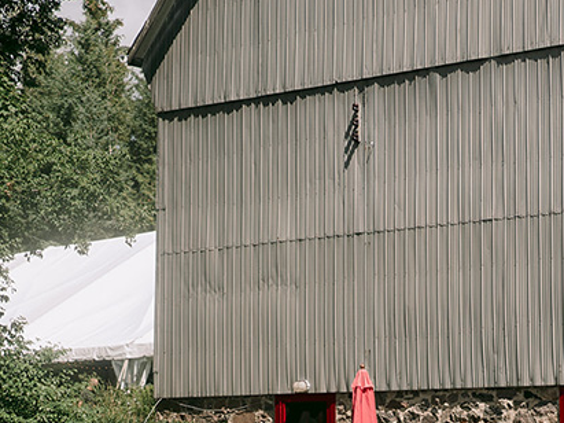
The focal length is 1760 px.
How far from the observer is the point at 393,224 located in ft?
67.6

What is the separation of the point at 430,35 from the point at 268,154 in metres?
3.04

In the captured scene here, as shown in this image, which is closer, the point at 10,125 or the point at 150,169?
the point at 10,125

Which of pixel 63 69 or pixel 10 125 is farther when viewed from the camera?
pixel 63 69

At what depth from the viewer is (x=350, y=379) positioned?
20871mm

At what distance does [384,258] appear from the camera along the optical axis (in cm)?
2066

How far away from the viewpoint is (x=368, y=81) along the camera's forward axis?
2099cm

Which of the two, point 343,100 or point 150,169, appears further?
point 150,169

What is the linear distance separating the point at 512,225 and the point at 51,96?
127 ft

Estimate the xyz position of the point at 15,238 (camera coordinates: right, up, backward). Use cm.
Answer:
(-371, -37, -2518)

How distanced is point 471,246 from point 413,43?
2.56 m

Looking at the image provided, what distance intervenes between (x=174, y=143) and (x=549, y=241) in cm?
662

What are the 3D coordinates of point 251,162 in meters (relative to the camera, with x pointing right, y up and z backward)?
(-0.38, 0.62, -22.50)

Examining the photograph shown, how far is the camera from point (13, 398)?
22.6 metres

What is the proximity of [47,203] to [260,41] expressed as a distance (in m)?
4.42

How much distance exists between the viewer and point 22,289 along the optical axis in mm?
33880

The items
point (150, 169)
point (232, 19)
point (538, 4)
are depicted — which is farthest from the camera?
point (150, 169)

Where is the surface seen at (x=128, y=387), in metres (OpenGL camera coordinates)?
(-2.28, -2.63, -26.73)

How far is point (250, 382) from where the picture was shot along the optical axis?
2222 centimetres

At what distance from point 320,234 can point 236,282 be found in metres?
1.62

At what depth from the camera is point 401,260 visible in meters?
20.5

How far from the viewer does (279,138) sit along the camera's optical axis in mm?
22157

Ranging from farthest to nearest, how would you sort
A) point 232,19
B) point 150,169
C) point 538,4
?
1. point 150,169
2. point 232,19
3. point 538,4
